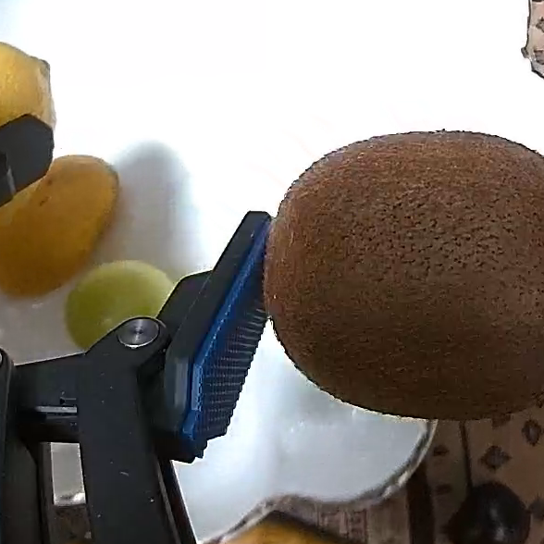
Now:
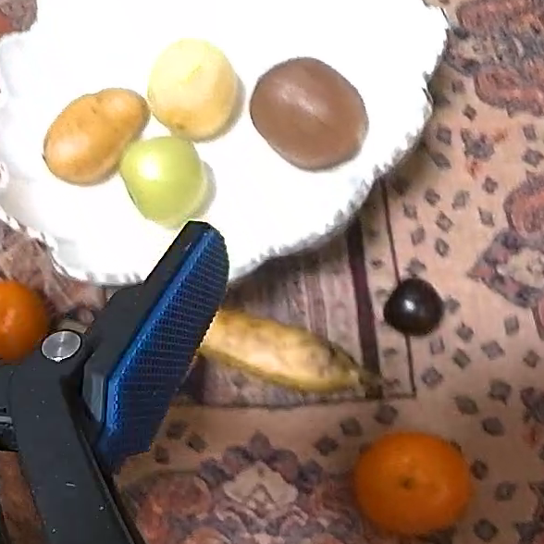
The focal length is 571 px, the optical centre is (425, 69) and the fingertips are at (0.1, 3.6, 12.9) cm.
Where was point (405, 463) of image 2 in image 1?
out of view
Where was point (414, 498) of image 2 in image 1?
out of view
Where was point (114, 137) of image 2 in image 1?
[72, 237]
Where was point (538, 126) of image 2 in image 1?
out of view
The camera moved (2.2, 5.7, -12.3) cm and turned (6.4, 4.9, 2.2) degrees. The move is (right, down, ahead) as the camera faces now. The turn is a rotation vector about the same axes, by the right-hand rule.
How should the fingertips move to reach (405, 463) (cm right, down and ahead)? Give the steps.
Same point in image 1: out of view, so can't triangulate
Estimated depth ~ 18.6 cm
Right of the camera ~ -0.8 cm
Down from the camera ~ 15.5 cm
Offset = (right, down, depth) - fingertips = (-0.8, 15.5, 18.6) - (0.1, 3.6, 12.9) = (-0.9, 11.9, 5.7) cm
Between the fingers? no
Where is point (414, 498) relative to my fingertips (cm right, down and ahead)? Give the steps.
Same point in image 1: out of view, so can't triangulate
Estimated depth ~ 17.6 cm
Right of the camera ~ -0.4 cm
Down from the camera ~ 16.7 cm
Offset = (right, down, depth) - fingertips = (-0.4, 16.7, 17.6) - (0.1, 3.6, 12.9) = (-0.5, 13.1, 4.7) cm
Between the fingers? no
